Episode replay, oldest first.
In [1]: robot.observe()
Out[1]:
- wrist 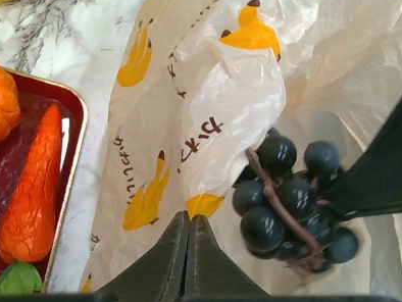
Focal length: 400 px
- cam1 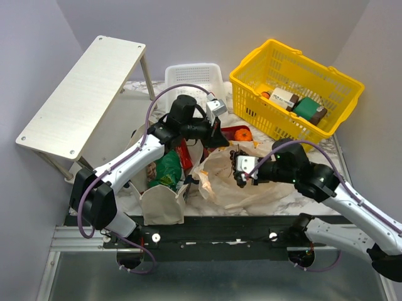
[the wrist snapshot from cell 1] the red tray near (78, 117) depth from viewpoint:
37 centimeters
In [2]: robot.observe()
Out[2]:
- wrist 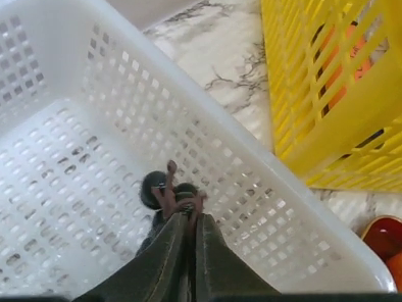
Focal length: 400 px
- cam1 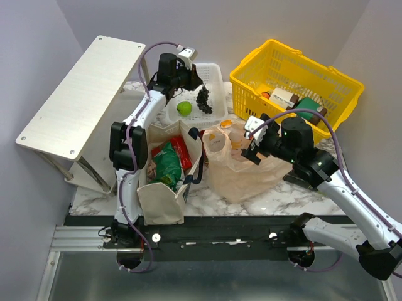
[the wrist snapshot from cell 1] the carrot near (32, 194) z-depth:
32 centimeters
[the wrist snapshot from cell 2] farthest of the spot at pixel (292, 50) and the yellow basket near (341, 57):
the spot at pixel (292, 50)
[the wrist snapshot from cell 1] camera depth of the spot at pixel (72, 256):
34 centimeters
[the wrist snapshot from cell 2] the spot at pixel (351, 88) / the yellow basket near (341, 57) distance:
3 centimeters
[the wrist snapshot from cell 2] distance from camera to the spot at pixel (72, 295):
30 centimeters
